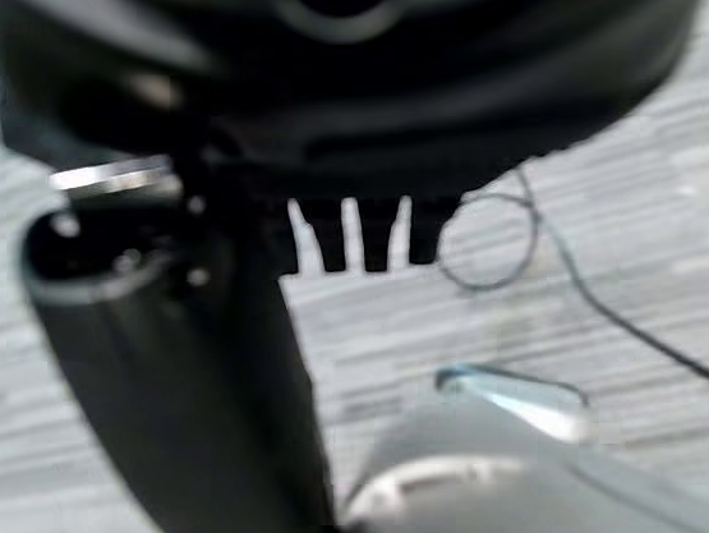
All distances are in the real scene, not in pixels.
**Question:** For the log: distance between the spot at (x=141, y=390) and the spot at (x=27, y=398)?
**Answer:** Approximately 108.5 centimeters

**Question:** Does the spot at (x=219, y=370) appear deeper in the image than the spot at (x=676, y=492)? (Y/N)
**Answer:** N

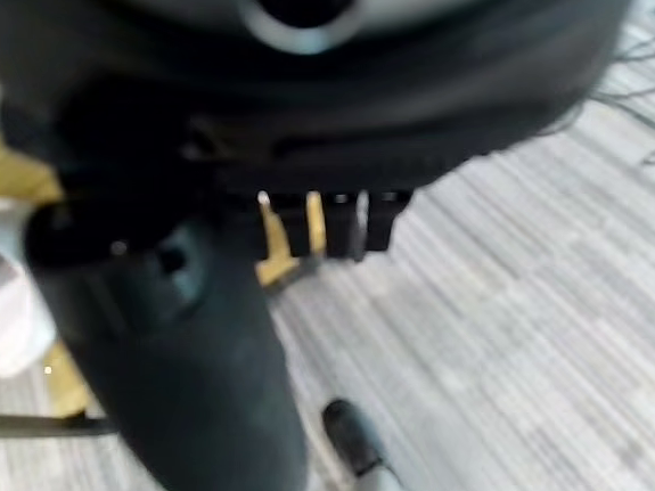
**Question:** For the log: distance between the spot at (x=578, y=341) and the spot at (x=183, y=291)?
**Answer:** Approximately 61.1 centimeters

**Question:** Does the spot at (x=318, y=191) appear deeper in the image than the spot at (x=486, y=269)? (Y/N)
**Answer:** N

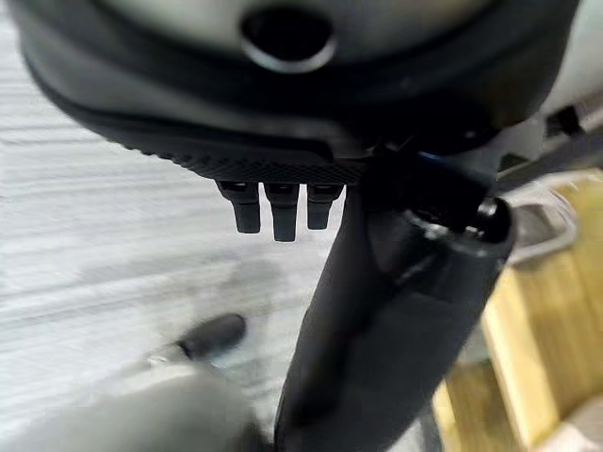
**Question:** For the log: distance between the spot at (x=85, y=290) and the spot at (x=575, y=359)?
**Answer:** Approximately 74.6 centimeters

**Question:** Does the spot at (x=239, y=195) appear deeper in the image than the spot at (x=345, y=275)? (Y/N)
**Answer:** Y

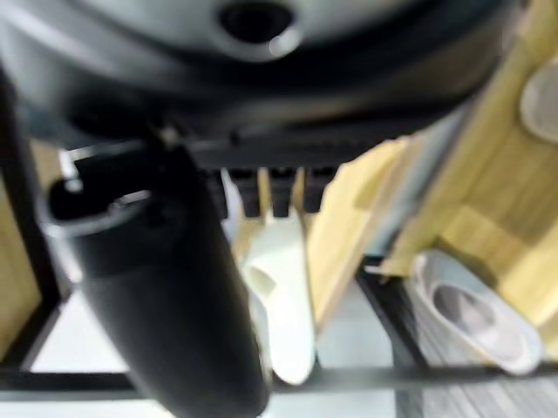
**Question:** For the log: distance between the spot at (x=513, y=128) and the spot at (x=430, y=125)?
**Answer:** Approximately 50.2 centimeters

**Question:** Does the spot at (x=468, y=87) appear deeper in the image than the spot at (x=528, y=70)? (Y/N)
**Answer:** N

